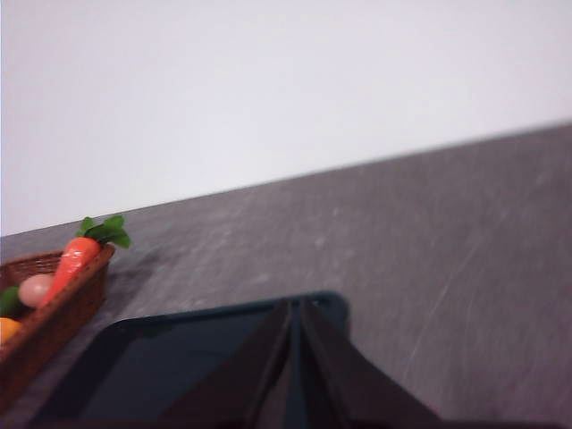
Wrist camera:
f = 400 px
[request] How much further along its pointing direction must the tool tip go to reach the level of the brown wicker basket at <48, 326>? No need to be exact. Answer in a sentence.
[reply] The fingertips would draw level with the brown wicker basket at <48, 326> after a forward move of 23cm.
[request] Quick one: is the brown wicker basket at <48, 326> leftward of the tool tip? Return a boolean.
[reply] true
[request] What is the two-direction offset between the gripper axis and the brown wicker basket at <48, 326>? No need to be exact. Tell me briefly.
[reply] Shift 24cm to the left and 18cm down.
